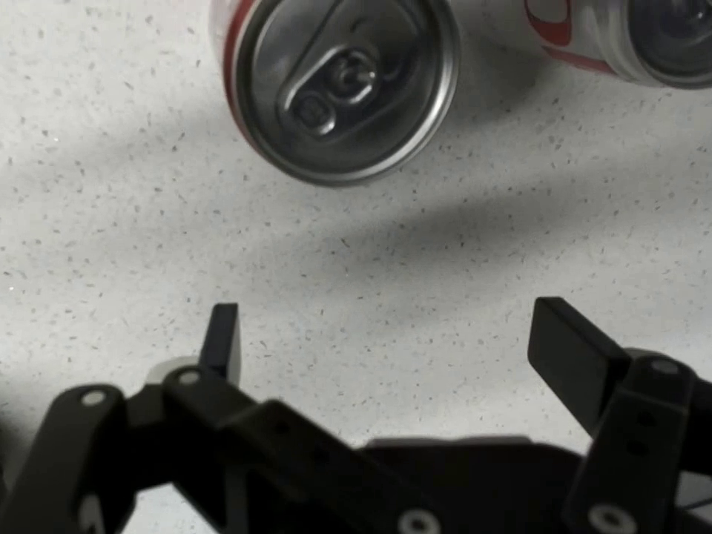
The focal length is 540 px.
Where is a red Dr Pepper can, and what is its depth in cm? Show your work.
Position in the image: (340, 65)
Edge pixels: (225, 92), (453, 92)
Apparent span = 453 − 225 = 228 px
Actual span ≈ 5.5 cm
Distance = focal length × actual span / apparent span = 540 × 5.5 / 228 = 13.0 cm
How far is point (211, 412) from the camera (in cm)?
10.0
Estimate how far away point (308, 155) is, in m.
0.133
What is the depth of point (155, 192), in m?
0.239
